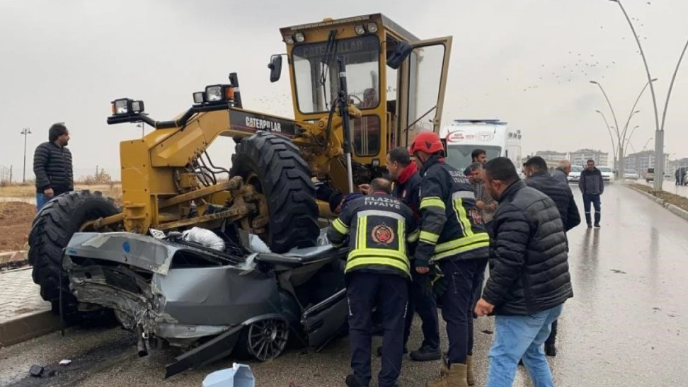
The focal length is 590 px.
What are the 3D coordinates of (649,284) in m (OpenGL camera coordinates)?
(4.21, -1.25, -8.14)

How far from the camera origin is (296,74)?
7.70m

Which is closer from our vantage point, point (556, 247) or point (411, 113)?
point (556, 247)

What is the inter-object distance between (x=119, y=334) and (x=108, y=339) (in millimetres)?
188

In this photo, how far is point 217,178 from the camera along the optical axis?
5.79 metres

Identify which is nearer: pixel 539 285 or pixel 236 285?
pixel 539 285

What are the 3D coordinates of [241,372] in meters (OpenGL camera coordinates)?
(-0.71, -1.23, -4.01)

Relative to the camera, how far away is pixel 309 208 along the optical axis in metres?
5.11

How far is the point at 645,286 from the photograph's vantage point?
795 centimetres

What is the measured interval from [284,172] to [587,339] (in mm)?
3222

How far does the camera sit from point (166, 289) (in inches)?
167

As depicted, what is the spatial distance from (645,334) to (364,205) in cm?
334

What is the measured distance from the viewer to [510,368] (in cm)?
340

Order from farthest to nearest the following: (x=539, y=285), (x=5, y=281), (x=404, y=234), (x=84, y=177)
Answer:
(x=84, y=177), (x=5, y=281), (x=404, y=234), (x=539, y=285)

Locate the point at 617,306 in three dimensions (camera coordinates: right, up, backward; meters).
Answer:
(3.16, -1.31, -6.82)

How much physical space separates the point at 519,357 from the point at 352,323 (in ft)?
4.31

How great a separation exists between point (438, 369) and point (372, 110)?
3596 millimetres

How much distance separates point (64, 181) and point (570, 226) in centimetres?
580

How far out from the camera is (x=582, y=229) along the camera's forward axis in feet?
47.4

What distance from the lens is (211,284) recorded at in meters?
4.41

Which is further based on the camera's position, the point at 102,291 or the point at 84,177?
the point at 84,177

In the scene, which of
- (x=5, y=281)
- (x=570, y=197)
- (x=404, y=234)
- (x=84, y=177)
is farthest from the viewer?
(x=84, y=177)

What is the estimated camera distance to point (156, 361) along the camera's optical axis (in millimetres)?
4788
